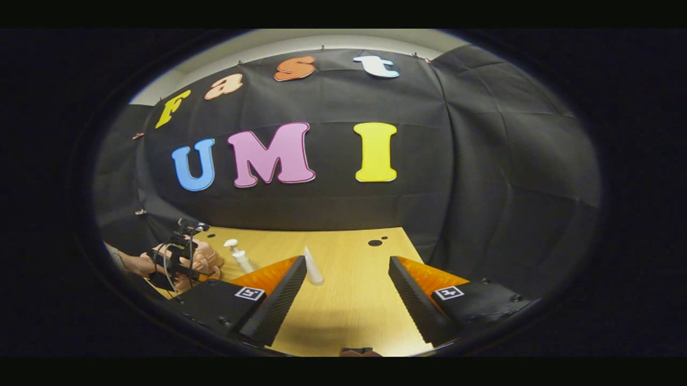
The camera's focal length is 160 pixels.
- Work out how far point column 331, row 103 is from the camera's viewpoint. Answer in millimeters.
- roughly 480 millimeters
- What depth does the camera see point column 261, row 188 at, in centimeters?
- roughly 61.9 centimeters
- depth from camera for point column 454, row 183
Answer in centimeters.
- roughly 61.3 centimeters
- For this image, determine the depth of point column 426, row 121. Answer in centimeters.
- roughly 50.7 centimeters
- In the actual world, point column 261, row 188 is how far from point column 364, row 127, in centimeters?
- roughly 49.5 centimeters
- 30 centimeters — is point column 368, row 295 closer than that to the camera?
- no
